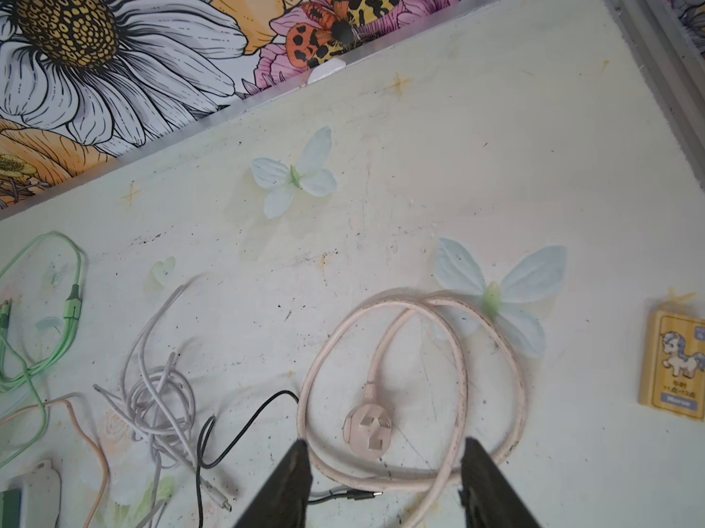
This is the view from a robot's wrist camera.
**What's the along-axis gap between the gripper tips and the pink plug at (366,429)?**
10.2 centimeters forward.

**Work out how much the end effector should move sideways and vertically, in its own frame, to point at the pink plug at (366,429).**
It's 1.1 centimeters left and 11.5 centimeters down.

